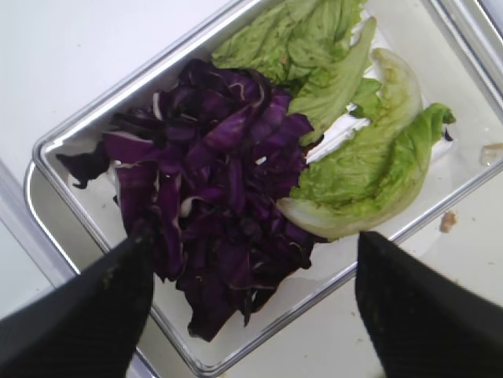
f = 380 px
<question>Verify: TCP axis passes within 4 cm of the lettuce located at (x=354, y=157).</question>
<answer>No</answer>
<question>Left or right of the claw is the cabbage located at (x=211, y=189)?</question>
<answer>Measured against the claw, the cabbage located at (x=211, y=189) lies left.</answer>
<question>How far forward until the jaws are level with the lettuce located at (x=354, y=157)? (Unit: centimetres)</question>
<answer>Depth-wise, along the approach, the lettuce located at (x=354, y=157) lies in front of the fingers by 9.6 cm.</answer>
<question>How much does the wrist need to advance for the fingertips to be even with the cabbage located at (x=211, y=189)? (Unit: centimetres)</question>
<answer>The fingertips would draw even with the cabbage located at (x=211, y=189) after a forward move of 8.0 cm.</answer>
